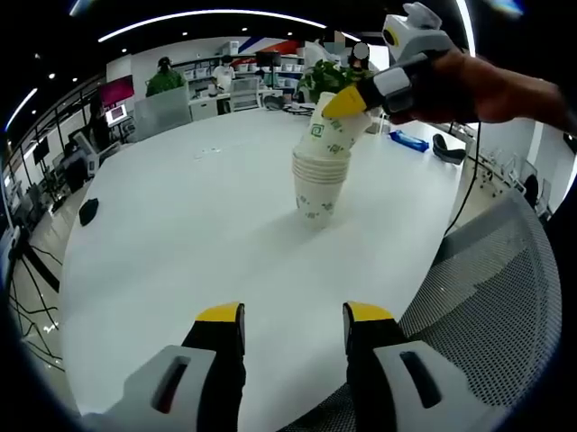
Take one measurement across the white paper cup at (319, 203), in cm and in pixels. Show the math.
True span ~ 5.5 cm
Opposite edges: (296, 200), (335, 206)
Apparent span = sqrt((335 - 296)**2 + (206 - 200)**2) = 39 px
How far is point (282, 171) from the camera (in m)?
0.42
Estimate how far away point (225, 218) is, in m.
0.30
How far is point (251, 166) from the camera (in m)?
0.44
